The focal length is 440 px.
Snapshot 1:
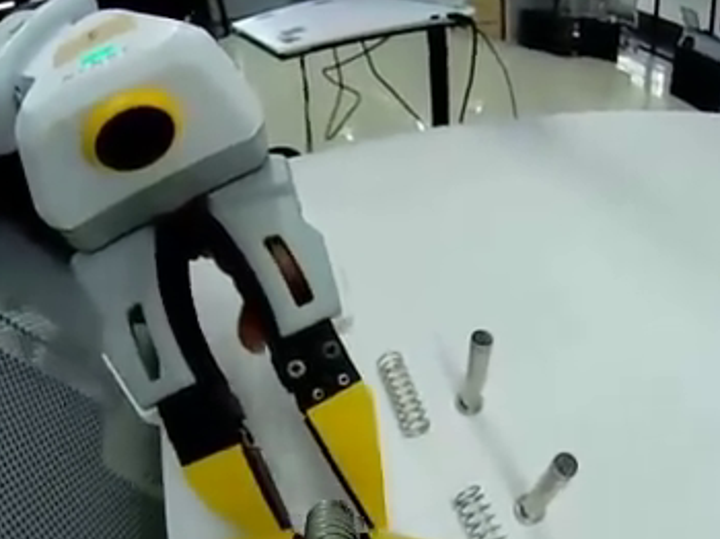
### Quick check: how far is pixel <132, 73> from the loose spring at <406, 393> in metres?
0.215

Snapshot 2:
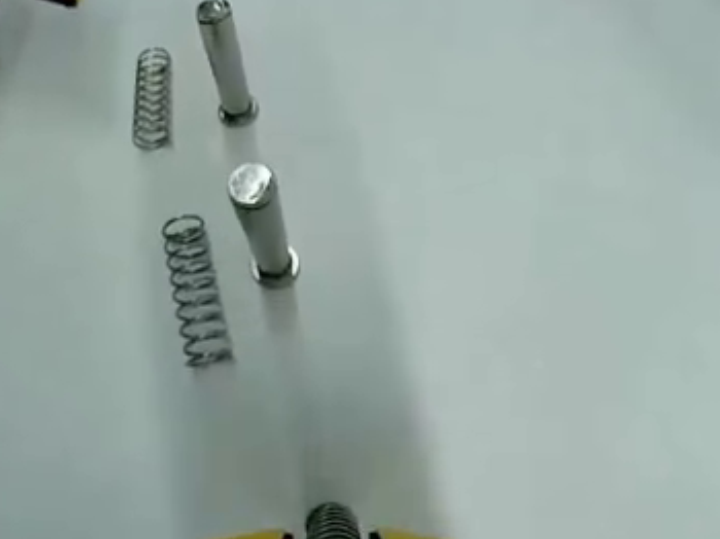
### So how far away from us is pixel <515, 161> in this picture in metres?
0.177

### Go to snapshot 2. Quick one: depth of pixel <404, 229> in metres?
0.160

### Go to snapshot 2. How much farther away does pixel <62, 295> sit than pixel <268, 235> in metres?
0.025

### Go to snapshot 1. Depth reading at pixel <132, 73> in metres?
0.087

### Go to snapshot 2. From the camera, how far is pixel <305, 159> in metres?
0.167

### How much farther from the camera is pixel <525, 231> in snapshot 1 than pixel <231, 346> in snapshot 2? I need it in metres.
0.224

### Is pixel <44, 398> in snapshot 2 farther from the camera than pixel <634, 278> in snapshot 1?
no

